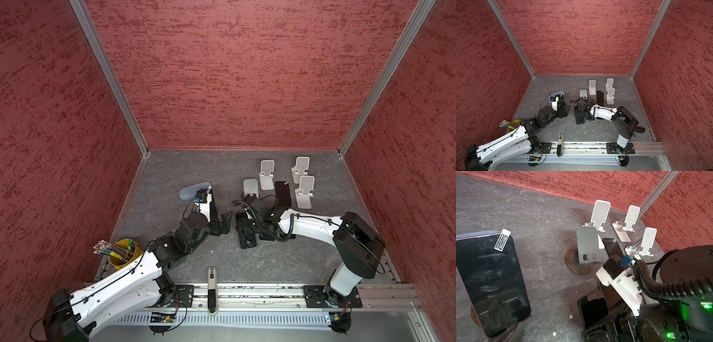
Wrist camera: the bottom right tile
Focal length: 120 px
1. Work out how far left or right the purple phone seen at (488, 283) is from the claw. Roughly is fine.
5 in left
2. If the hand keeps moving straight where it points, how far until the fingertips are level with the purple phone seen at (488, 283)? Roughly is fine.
Roughly 3 in
